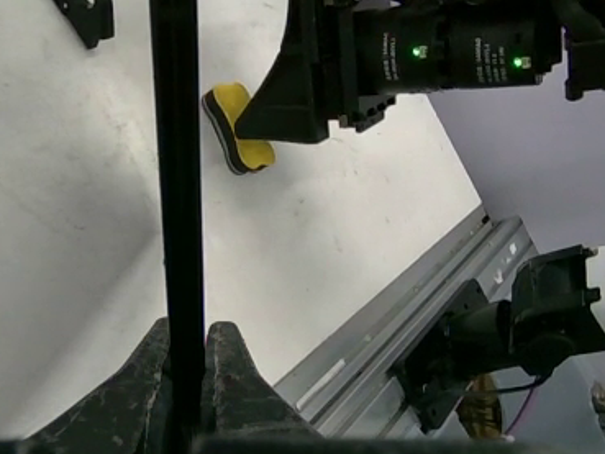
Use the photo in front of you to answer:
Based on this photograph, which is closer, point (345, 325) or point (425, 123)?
point (345, 325)

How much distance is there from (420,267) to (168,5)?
1.979 feet

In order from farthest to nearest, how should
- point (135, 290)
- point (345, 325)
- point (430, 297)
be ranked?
point (430, 297) → point (345, 325) → point (135, 290)

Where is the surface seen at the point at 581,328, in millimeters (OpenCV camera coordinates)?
(219, 82, 536)

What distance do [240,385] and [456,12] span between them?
355mm

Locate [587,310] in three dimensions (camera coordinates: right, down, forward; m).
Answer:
(0.220, 0.066, 0.526)

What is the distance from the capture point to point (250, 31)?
1.938ft

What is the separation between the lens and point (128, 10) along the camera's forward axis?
0.483 meters

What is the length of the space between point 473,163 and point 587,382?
31.9 cm

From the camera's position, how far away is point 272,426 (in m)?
0.083

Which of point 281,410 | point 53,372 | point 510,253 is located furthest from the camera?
point 510,253

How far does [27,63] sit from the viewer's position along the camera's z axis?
0.395 meters

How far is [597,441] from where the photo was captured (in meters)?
0.822

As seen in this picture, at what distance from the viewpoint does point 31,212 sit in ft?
1.177

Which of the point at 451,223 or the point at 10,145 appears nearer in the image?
the point at 10,145

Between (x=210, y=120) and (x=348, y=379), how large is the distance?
23.2 cm

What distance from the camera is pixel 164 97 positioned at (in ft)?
0.276

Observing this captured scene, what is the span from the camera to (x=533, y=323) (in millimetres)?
552

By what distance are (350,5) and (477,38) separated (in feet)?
0.265

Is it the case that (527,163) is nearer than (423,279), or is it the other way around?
(423,279)

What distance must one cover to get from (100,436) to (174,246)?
0.098ft

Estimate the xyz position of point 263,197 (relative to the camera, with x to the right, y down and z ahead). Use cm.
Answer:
(-3.3, -2.3, 52.0)

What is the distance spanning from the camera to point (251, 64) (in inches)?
22.62
